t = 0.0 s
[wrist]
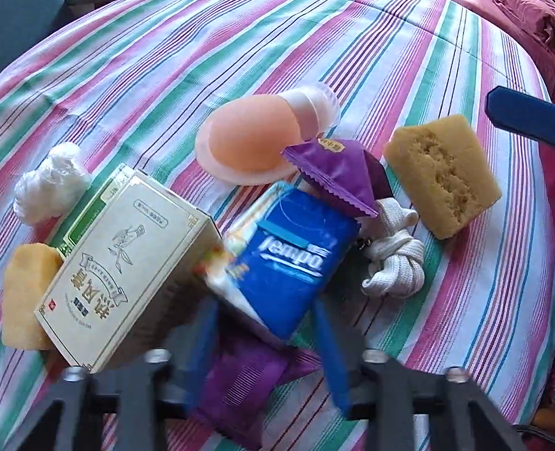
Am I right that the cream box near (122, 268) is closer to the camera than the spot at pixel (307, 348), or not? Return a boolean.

true

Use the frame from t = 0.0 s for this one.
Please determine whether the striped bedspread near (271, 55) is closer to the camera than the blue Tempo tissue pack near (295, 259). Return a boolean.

false

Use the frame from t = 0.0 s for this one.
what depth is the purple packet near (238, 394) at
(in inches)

4.6

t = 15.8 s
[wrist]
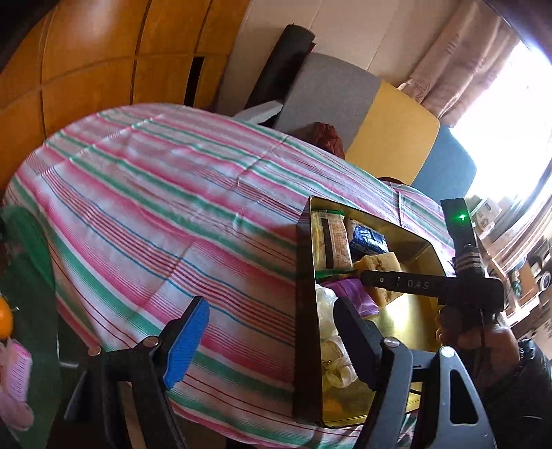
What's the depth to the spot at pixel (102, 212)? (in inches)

8.5

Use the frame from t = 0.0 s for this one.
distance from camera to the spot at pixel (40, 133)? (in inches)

7.7

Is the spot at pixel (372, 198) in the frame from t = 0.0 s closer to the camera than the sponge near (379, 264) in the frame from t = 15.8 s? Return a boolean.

true

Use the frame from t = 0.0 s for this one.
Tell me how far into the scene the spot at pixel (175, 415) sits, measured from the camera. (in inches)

2.4

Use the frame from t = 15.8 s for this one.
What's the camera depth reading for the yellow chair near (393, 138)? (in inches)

31.8

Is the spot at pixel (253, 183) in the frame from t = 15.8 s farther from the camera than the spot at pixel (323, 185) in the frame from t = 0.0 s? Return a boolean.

true

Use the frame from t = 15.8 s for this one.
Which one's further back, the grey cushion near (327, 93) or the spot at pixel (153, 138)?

grey cushion near (327, 93)

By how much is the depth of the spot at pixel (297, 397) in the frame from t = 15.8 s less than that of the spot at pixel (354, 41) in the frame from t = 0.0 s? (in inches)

3.4

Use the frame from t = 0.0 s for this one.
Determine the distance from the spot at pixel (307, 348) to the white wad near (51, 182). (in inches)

7.6

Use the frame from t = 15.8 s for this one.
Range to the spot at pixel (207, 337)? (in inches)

6.9

